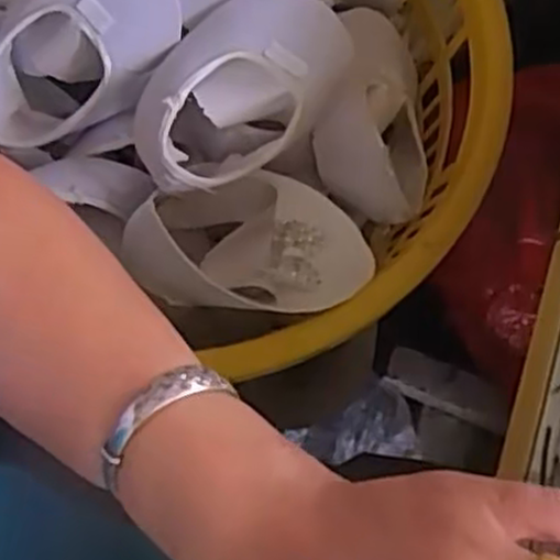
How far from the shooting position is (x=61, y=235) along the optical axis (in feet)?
1.156

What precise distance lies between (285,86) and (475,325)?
0.571 m

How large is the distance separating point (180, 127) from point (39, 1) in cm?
12.8

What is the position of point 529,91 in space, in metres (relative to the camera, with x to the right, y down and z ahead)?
(0.284, -0.216, 0.924)

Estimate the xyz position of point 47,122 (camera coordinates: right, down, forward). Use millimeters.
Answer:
(-161, -110, 558)

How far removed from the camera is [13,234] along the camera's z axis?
34.2 cm

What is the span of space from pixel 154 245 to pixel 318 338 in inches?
4.29

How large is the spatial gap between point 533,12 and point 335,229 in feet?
2.700

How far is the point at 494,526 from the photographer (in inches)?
10.58

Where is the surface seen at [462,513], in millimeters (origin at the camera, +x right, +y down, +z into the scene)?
(56, 71, 271)

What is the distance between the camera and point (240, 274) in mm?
489

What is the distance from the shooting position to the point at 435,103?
62.5 cm

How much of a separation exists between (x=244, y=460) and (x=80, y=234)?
126mm

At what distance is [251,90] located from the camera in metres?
0.487

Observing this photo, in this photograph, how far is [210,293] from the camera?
1.555 feet

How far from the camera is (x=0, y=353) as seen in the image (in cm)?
32.9

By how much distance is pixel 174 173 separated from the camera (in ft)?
1.501
